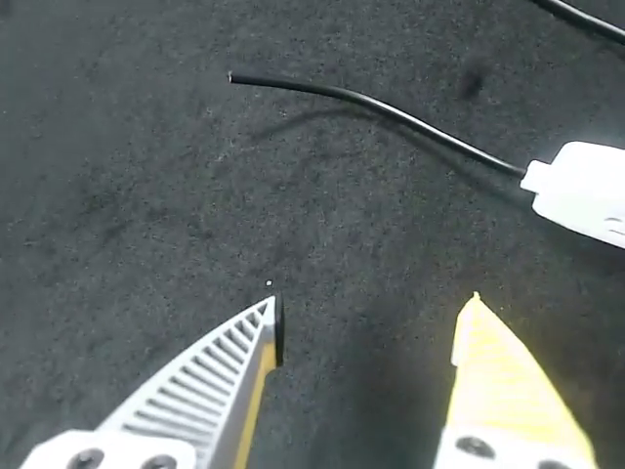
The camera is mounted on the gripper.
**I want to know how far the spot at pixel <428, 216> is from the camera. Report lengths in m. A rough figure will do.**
0.18

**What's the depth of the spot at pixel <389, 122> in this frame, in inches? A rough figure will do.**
8

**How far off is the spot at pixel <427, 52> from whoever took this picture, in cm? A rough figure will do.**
20

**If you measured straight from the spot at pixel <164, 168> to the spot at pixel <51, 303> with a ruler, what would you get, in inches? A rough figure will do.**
3

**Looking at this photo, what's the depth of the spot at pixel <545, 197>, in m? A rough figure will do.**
0.16

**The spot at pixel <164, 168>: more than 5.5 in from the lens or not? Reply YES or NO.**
YES.

